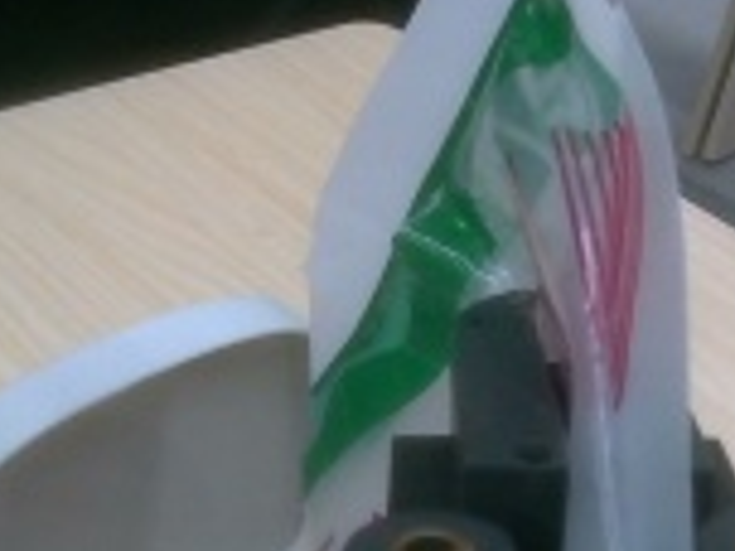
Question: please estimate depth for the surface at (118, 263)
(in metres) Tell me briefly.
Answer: The depth of the surface at (118, 263) is 0.451 metres.

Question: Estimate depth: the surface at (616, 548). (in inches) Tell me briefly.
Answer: The camera sees the surface at (616, 548) at a depth of 2.8 inches.

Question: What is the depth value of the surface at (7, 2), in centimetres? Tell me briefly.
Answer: Looking through the camera, the surface at (7, 2) is about 86.2 centimetres away.

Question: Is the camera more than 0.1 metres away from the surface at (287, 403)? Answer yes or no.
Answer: Yes.

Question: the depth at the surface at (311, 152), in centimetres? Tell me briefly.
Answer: From where the picture was taken, the surface at (311, 152) is about 53.9 centimetres away.

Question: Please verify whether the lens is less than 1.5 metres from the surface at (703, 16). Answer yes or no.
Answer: No.

